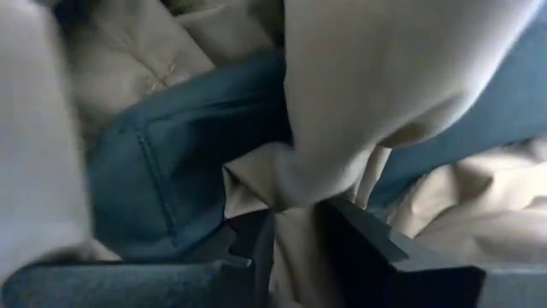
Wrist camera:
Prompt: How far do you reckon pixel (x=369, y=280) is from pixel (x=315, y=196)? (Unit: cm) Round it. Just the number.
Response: 3

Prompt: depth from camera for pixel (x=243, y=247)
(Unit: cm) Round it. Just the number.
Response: 6

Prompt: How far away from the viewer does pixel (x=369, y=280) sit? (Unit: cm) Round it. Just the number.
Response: 7

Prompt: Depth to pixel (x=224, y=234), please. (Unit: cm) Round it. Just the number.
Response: 7

